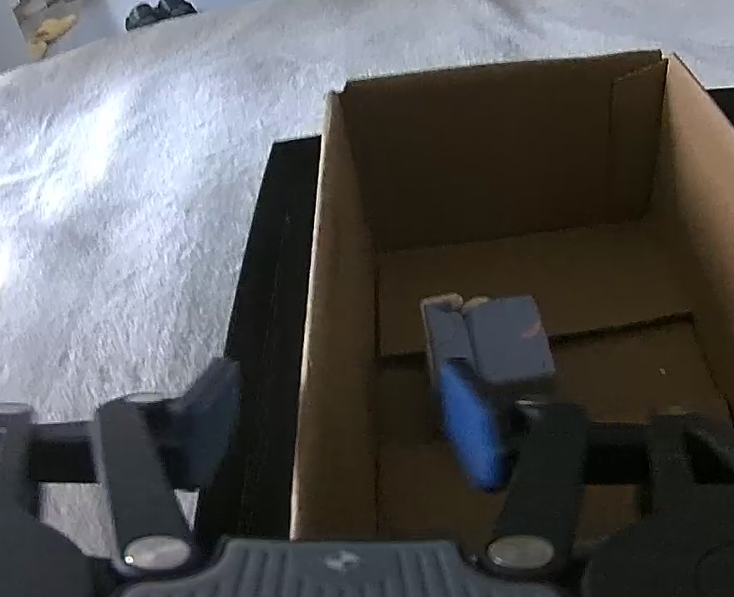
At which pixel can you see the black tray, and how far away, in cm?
[264,243], 30.6 cm

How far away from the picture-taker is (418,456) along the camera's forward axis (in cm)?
22.7

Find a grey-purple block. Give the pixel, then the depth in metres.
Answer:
(493, 335), 0.214 metres

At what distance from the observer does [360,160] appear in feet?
0.87

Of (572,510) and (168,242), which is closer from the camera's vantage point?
(572,510)

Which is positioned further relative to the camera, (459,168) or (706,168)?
(459,168)

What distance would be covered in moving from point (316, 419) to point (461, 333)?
0.280ft

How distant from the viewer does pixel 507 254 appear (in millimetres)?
288

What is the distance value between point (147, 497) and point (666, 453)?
72 millimetres

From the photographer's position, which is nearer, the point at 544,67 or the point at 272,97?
the point at 544,67

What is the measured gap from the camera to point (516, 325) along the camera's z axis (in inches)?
8.47

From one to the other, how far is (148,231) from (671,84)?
30.4 cm

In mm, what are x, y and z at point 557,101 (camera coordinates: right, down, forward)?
(81, -81, 243)

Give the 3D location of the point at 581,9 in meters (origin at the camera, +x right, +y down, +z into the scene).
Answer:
(0.198, -0.255, 0.493)

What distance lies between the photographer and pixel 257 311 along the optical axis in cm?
28.2

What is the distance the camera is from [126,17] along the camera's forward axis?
1909 mm

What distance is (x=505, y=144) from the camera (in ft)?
0.85

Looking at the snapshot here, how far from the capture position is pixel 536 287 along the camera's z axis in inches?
10.69

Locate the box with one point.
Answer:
(339, 252)

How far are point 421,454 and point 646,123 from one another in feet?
0.56
